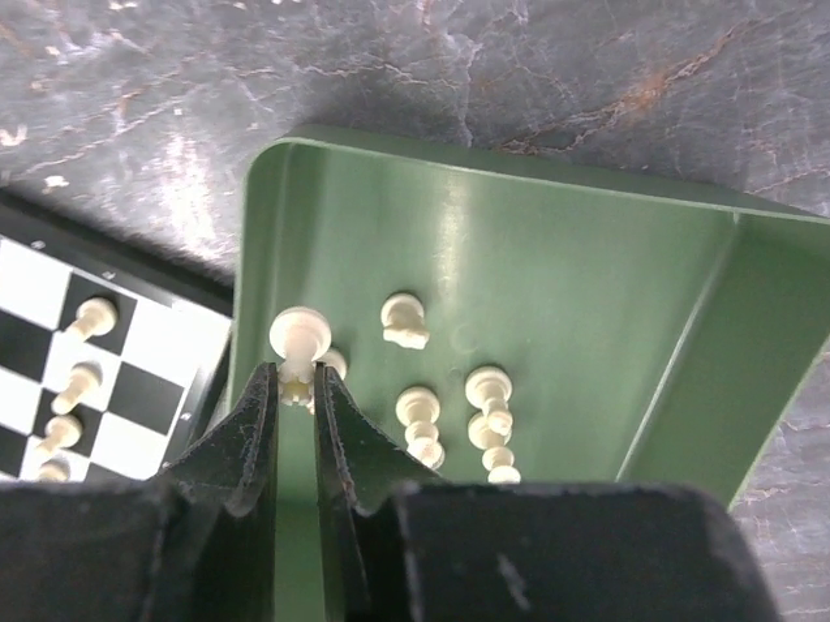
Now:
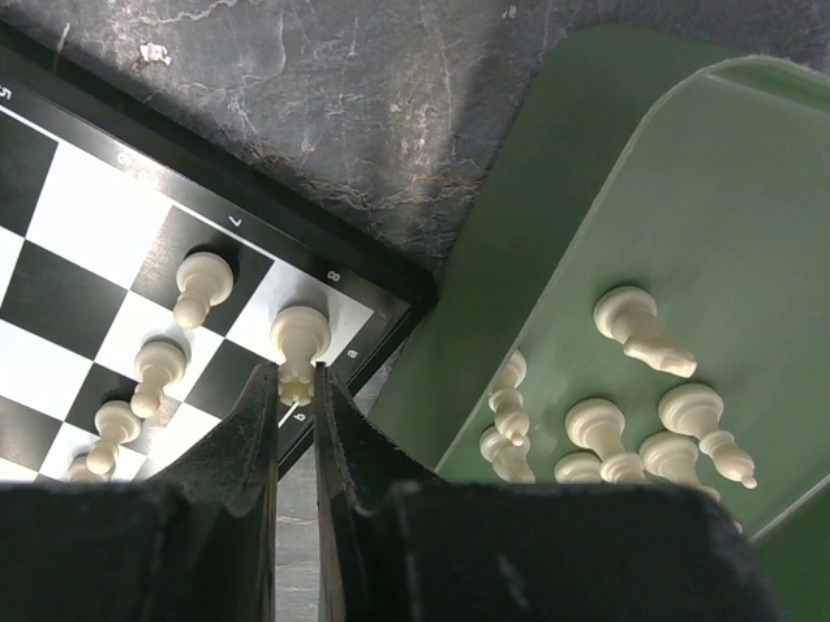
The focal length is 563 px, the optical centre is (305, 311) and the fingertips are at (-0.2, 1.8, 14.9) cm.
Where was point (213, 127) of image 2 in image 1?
[96, 220]
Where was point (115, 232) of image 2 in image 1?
[39, 291]
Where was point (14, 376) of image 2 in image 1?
out of view
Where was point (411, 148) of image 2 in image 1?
[221, 216]
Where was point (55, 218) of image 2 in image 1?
[5, 287]
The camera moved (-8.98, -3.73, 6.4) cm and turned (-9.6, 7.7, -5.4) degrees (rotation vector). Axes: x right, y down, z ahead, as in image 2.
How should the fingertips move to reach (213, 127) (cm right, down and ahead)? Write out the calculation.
In image 1: (96, 220)
Lens distortion: small
With the camera's turn undone = (96, 220) rotated by (9.6, -7.7, 5.4) degrees = (8, 85)
Shift in x = 8 − 213 = -205 px
Pixels from centre = 8 − 305 = -297 px
Depth = (focal length × move right − pixels from centre × move ahead) ÷ shift = (563 × (-8.98) − (-297) × 6.4) ÷ (-205) = (-5055.74 − (-1900.8)) ÷ (-205) = -3154.94 ÷ (-205) = 15.4 cm
Right of the camera = (x − centre x) × depth ÷ focal length = (213 − 305) × 15.4 ÷ 563 = -2.5 cm
Down from the camera = (y − centre y) × depth ÷ focal length = (127 − 311) × 15.4 ÷ 563 = -5.0 cm
From the fingertips = (right, down, depth) − fingertips = (-2.5, -5.0, 15.4) − (-0.2, 1.8, 14.9) = (-2.3, -6.8, 0.5) cm
Between the fingers? no
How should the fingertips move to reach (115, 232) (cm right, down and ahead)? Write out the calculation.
In image 1: (39, 291)
Lens distortion: small
With the camera's turn undone = (39, 291) rotated by (9.6, -7.7, 5.4) degrees = (-61, 158)
Shift in x = -61 − 115 = -176 px
Pixels from centre = -61 − 305 = -366 px
Depth = (focal length × move right − pixels from centre × move ahead) ÷ shift = (563 × (-8.98) − (-366) × 6.4) ÷ (-176) = (-5055.74 − (-2342.4)) ÷ (-176) = -2713.34 ÷ (-176) = 15.4 cm
Right of the camera = (x − centre x) × depth ÷ focal length = (115 − 305) × 15.4 ÷ 563 = -5.2 cm
Down from the camera = (y − centre y) × depth ÷ focal length = (232 − 311) × 15.4 ÷ 563 = -2.2 cm
From the fingertips = (right, down, depth) − fingertips = (-5.2, -2.2, 15.4) − (-0.2, 1.8, 14.9) = (-5.0, -4.0, 0.5) cm
Between the fingers? no
